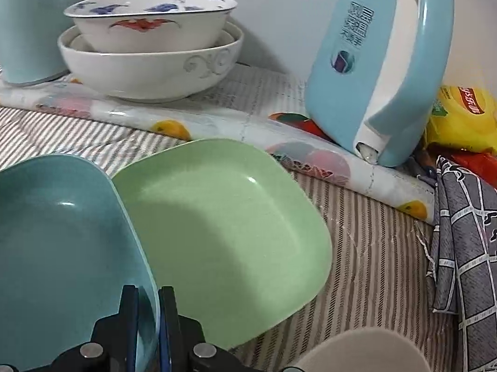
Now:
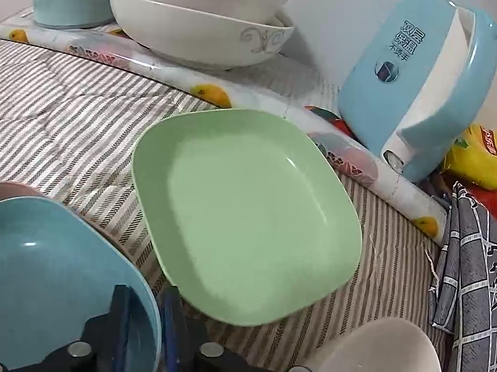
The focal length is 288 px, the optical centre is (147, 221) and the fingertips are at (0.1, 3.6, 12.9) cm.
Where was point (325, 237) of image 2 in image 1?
[296, 251]
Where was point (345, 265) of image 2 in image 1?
[316, 277]
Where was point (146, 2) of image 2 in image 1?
[91, 54]
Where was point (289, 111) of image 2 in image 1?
[247, 131]
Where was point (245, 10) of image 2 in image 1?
[186, 37]
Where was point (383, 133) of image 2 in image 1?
[351, 126]
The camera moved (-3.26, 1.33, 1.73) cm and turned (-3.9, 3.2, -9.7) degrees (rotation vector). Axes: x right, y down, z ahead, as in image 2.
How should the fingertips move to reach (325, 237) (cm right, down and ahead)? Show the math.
In image 1: (296, 251)
Lens distortion: too large to triangulate
Estimated depth ≈ 17.2 cm
Right of the camera ≈ 12.3 cm
Down from the camera ≈ 1.1 cm
From the fingertips = (right, down, depth) - fingertips = (12.3, 1.1, 17.2) - (0.1, 3.6, 12.9) = (12.2, -2.5, 4.3) cm
Would the fingertips close on that exact spot? no
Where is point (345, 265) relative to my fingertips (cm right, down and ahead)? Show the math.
In image 1: (316, 277)
Lens distortion: too large to triangulate
Estimated depth ≈ 14.6 cm
Right of the camera ≈ 12.3 cm
Down from the camera ≈ 2.7 cm
From the fingertips = (right, down, depth) - fingertips = (12.3, 2.7, 14.6) - (0.1, 3.6, 12.9) = (12.2, -0.9, 1.7) cm
Would the fingertips close on that exact spot? no
